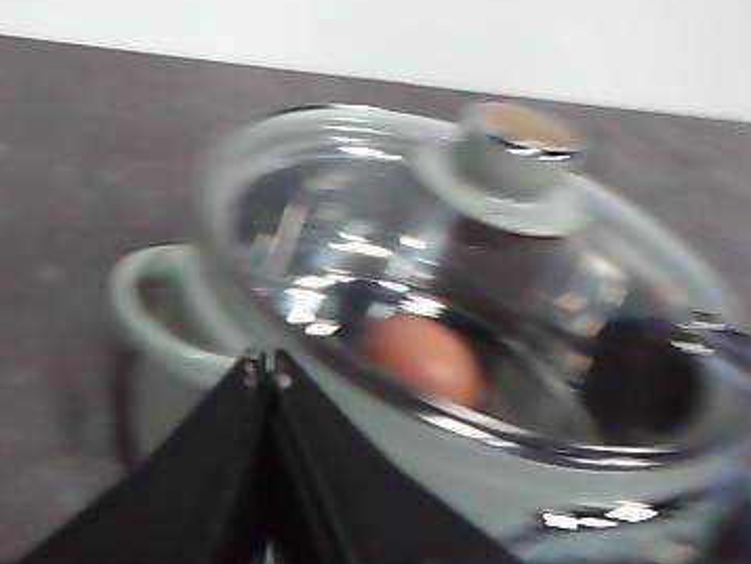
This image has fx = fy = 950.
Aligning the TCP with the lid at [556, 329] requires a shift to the right.
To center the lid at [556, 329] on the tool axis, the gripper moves 14.1 cm to the right and 15.5 cm down.
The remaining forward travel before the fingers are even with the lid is 29.7 cm.
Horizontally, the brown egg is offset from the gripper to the right.
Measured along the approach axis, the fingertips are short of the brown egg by 24.5 cm.
